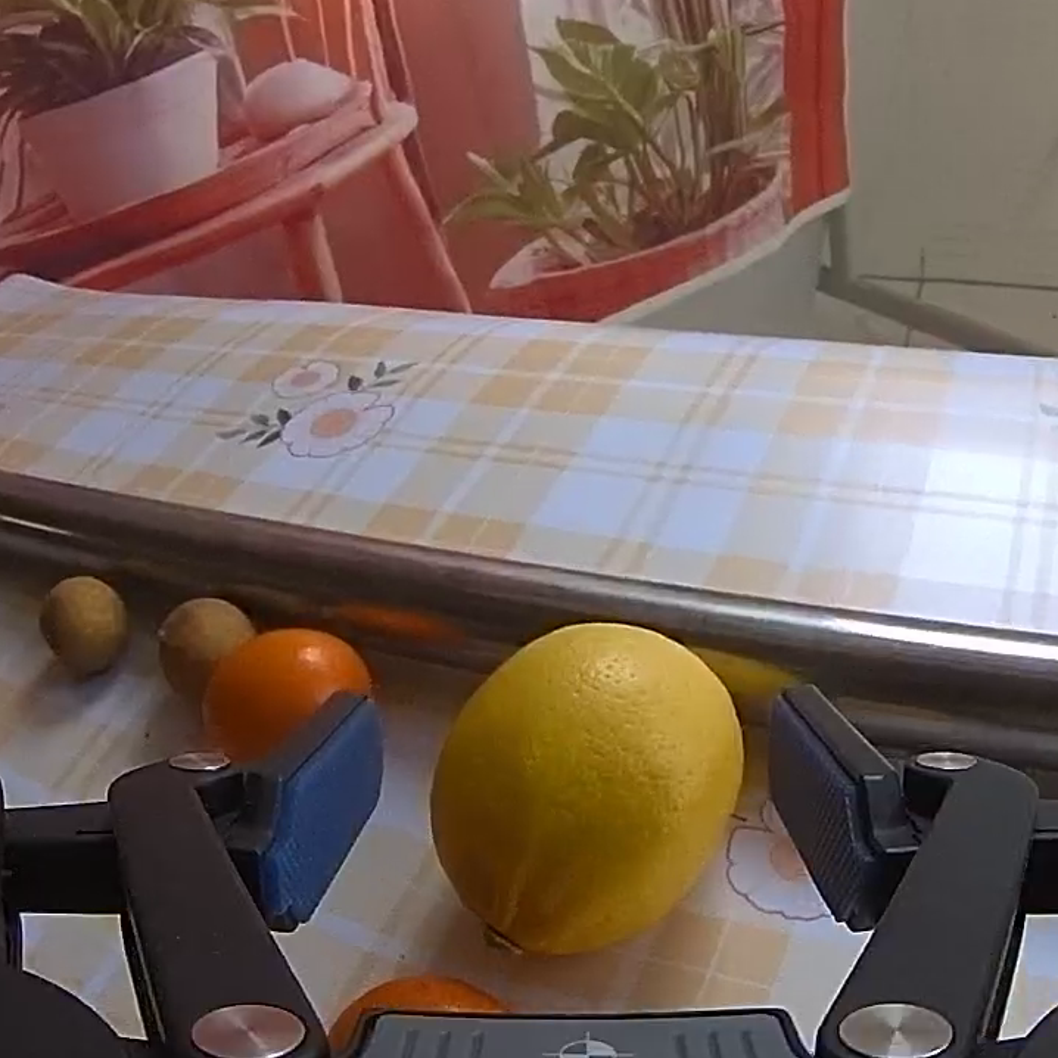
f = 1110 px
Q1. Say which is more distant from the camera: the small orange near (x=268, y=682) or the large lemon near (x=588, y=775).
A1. the small orange

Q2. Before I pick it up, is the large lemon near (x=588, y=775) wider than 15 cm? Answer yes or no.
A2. no

